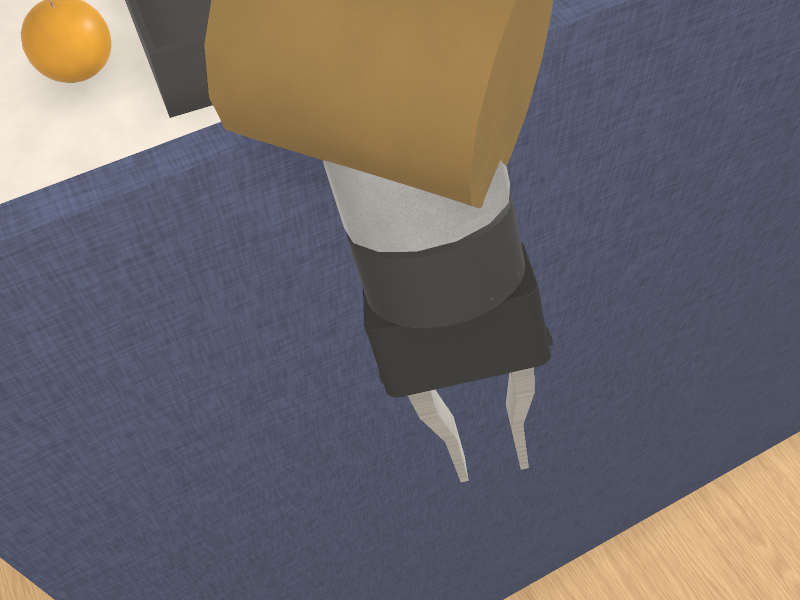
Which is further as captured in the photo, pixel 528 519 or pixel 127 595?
pixel 528 519

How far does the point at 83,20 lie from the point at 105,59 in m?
0.042

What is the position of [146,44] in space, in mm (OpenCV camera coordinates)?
(-224, -226, 769)

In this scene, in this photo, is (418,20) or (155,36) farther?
(155,36)

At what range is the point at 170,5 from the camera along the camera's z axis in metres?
0.911

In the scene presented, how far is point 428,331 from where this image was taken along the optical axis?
1.273 ft

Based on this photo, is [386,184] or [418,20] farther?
[386,184]

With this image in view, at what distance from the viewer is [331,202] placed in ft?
1.437

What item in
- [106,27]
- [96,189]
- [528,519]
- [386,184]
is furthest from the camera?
[528,519]

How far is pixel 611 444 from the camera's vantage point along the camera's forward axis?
40.47 inches

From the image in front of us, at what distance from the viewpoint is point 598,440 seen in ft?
3.245

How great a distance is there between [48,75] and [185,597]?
49.4cm

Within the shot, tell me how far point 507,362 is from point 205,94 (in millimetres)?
528

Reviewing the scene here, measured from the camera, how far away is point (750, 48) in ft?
1.705

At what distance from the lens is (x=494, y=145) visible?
333 mm

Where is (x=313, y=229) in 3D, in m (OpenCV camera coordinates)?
(-0.044, -0.036, 0.447)

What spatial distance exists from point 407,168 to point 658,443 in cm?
91.0

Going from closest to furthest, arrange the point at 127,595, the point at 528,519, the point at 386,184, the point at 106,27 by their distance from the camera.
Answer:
the point at 386,184 < the point at 127,595 < the point at 106,27 < the point at 528,519

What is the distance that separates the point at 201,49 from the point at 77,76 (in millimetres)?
136

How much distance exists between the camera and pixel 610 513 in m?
1.315

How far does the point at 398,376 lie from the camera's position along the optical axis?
1.315 ft

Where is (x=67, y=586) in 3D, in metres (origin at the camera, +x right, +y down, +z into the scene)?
(-0.236, 0.203, 0.618)

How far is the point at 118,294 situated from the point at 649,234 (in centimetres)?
39.7
